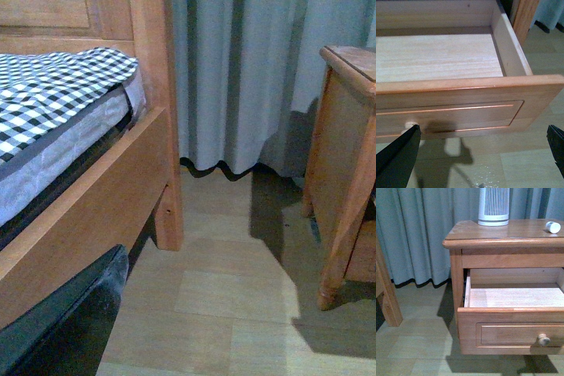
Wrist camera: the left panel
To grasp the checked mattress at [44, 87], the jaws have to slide left.
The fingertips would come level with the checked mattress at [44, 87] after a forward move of 30.1 centimeters.
